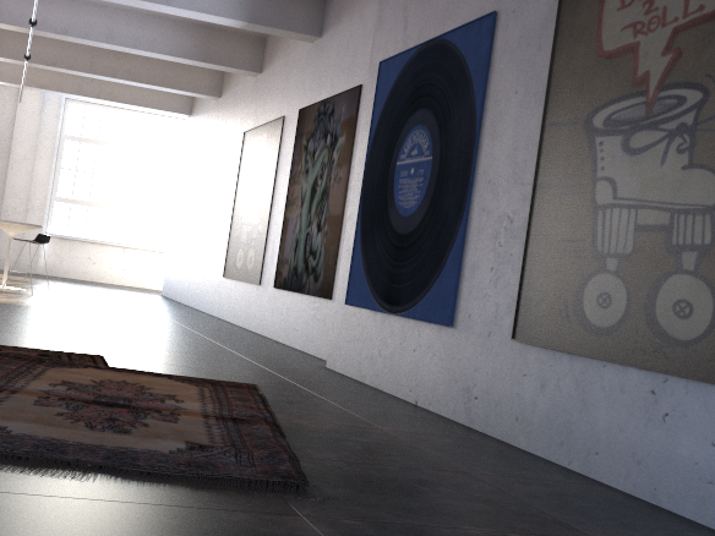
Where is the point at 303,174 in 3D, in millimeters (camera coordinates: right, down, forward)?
(-614, -1051, 12134)

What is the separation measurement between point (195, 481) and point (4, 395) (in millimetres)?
1517

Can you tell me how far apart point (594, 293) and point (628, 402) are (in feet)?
2.10

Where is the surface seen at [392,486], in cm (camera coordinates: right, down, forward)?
(14, 87, 435)

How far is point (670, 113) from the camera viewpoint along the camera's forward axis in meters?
5.16

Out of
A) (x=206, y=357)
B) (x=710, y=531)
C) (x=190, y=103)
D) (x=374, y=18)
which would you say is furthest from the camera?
(x=190, y=103)

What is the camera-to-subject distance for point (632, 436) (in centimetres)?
511

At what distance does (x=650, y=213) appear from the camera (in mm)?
5196

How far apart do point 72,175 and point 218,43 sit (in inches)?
354

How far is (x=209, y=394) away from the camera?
6185mm

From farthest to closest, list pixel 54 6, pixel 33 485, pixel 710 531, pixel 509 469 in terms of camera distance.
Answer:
1. pixel 54 6
2. pixel 509 469
3. pixel 710 531
4. pixel 33 485

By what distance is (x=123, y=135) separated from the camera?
23018 millimetres

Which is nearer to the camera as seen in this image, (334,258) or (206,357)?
(206,357)

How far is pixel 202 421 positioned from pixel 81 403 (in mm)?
581

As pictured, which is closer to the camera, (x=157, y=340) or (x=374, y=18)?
(x=157, y=340)

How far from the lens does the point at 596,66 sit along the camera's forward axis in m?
5.86

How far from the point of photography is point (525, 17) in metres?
6.80

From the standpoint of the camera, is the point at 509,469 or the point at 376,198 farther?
the point at 376,198

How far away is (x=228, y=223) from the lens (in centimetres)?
1571

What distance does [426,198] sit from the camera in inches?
311

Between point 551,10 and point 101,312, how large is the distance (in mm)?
7759

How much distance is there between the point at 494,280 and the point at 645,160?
5.33 ft

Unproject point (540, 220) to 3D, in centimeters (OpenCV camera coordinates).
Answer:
(104, -27, 622)
